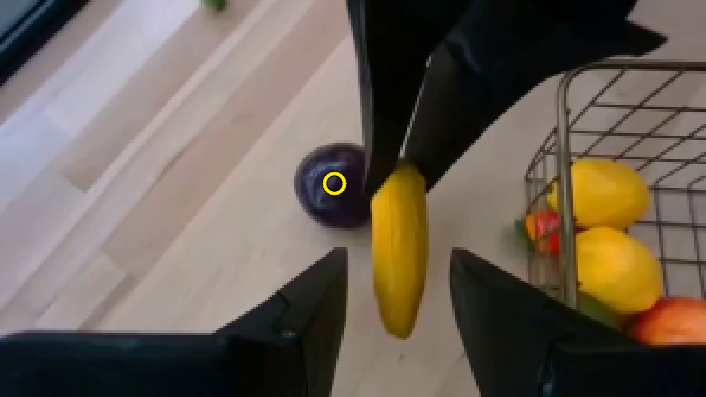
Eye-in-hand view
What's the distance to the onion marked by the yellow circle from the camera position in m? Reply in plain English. The camera is 0.248 m from the onion marked by the yellow circle.
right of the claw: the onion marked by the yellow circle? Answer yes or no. no
